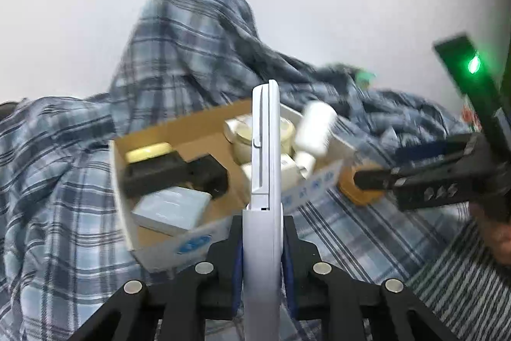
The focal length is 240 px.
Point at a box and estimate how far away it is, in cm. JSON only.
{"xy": [195, 135], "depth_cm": 32.2}
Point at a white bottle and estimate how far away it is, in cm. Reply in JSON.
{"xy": [310, 143], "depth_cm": 24.4}
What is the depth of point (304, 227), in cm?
21.3
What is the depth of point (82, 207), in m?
0.201
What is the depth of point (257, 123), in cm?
10.1
